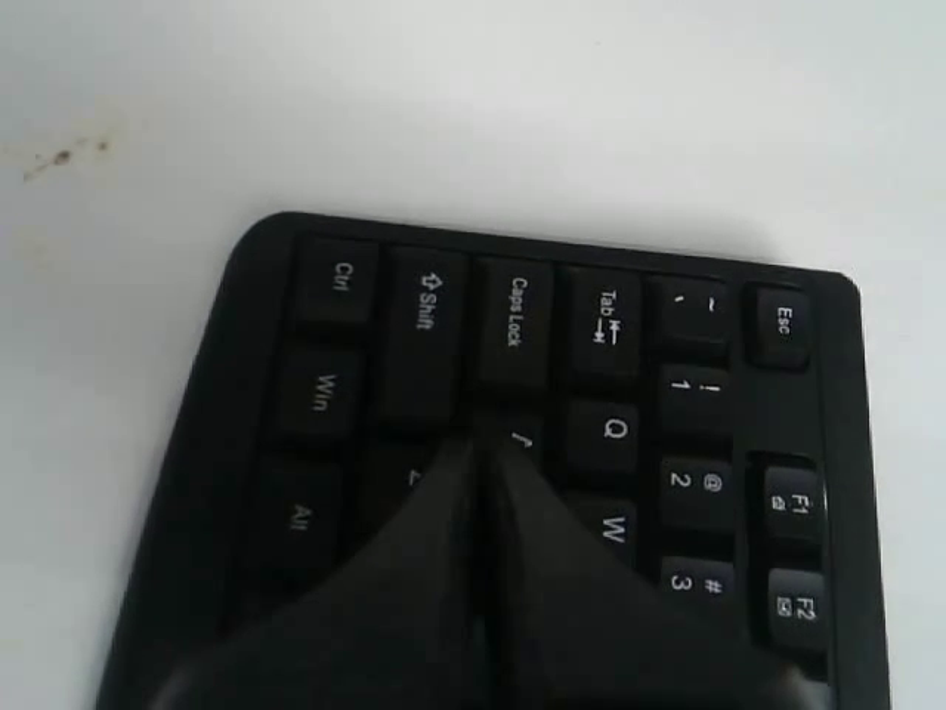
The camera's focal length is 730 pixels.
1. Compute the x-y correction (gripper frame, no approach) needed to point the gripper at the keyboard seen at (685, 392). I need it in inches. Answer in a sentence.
Lining the jaws up with the keyboard requires a translation of 1.7 inches right and 0.3 inches up.
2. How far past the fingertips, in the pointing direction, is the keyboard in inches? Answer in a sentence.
The gripper's remaining advance to be level with the keyboard is 1.3 inches.
